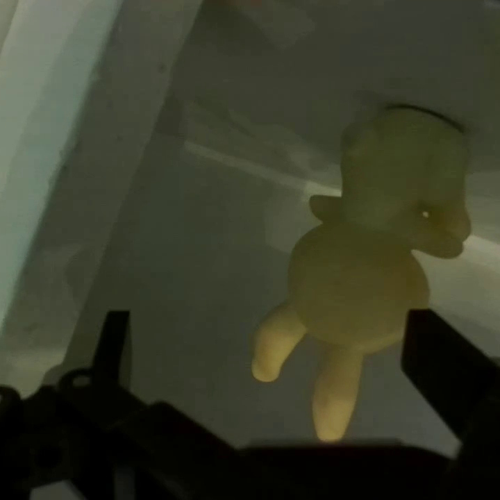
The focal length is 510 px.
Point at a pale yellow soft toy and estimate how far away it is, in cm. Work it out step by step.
Position in the image: (356, 278)
Edge pixels: (302, 237), (427, 301)
Apparent span = sqrt((427 - 302)^2 + (301 - 237)^2) = 140 px
Actual span: about 5.3 cm
Distance = focal length * actual span / apparent span = 510 * 5.3 / 140 = 19.3 cm
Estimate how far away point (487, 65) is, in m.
0.125
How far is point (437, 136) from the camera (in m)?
0.178
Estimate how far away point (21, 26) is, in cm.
14.9
